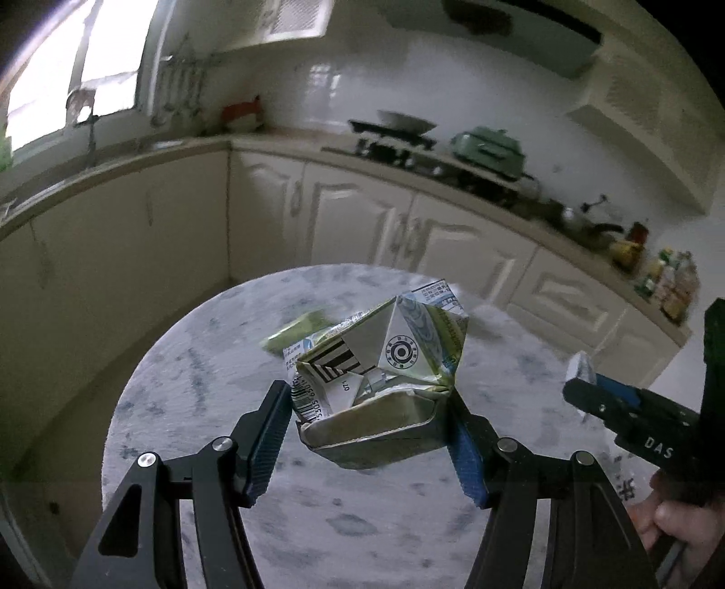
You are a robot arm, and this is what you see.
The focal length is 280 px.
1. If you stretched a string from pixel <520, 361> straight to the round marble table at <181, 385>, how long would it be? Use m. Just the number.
0.436
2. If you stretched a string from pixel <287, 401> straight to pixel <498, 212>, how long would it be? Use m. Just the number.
0.856
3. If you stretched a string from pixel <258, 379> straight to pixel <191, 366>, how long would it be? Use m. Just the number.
0.078
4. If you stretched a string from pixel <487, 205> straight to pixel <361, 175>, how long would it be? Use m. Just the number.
0.411
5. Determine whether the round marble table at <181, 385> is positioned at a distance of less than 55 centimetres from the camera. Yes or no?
yes
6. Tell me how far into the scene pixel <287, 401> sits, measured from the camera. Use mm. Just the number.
113
